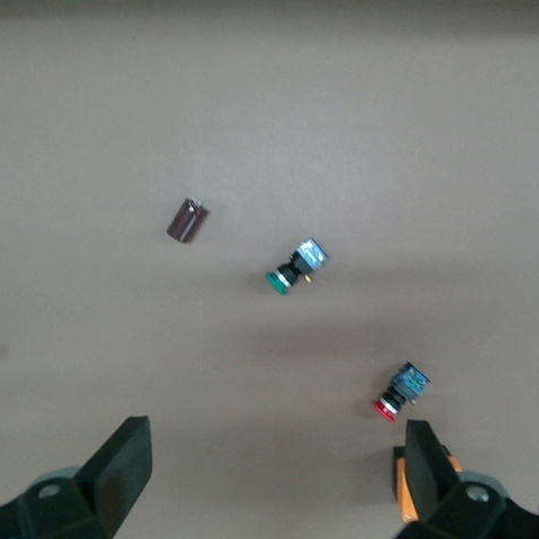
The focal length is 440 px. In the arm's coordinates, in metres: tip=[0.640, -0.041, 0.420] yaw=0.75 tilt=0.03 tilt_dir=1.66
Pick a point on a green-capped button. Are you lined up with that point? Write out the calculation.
Green-capped button: pixel (297, 266)
Going straight down, the gripper lands at: (294, 286)
Offset right in the image ≈ 0.004 m
Offset up in the image ≈ 0.029 m
Image right, in the arm's axes = (cos(yaw), sin(yaw)) = (cos(0.75), sin(0.75)) = (0.732, 0.682)
Image up, in the arm's axes = (-sin(yaw), cos(yaw)) = (-0.682, 0.732)
Move = offset right × image right + offset up × image up = 0.004 × (0.732, 0.682) + 0.029 × (-0.682, 0.732) = (-0.017, 0.024) m
Target = tip + move = (0.640, -0.041) + (-0.017, 0.024) = (0.623, -0.017) m
Distance to move = √((-0.017)² + 0.024²) = 0.029 m
Lined up (within 0.02 m)? 0.029 ≥ 0.02, so no
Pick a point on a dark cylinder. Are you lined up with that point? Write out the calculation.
Dark cylinder: pixel (185, 219)
Going straight down, the gripper lands at: (294, 286)
Offset right in the image ≈ -0.134 m
Offset up in the image ≈ 0.091 m
Image right, in the arm's axes = (cos(yaw), sin(yaw)) = (cos(0.75), sin(0.75)) = (0.732, 0.682)
Image up, in the arm's axes = (-sin(yaw), cos(yaw)) = (-0.682, 0.732)
Move = offset right × image right + offset up × image up = -0.134 × (0.732, 0.682) + 0.091 × (-0.682, 0.732) = (-0.160, -0.025) m
Target = tip + move = (0.640, -0.041) + (-0.160, -0.025) = (0.480, -0.066) m
Distance to move = √((-0.160)² + (-0.025)²) = 0.162 m
Lined up (within 0.02 m)? 0.162 ≥ 0.02, so no
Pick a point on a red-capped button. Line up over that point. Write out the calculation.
Red-capped button: pixel (401, 392)
Going straight down, the gripper lands at: (294, 286)
Offset right in the image ≈ 0.141 m
Offset up in the image ≈ -0.142 m
Image right, in the arm's axes = (cos(yaw), sin(yaw)) = (cos(0.75), sin(0.75)) = (0.732, 0.682)
Image up, in the arm's axes = (-sin(yaw), cos(yaw)) = (-0.682, 0.732)
Move = offset right × image right + offset up × image up = 0.141 × (0.732, 0.682) + (-0.142) × (-0.682, 0.732) = (0.200, -0.008) m
Target = tip + move = (0.640, -0.041) + (0.200, -0.008) = (0.840, -0.049) m
Distance to move = √(0.200² + (-0.008)²) = 0.200 m
Lined up before moving (within 0.02 m)? 0.200 ≥ 0.02, so no
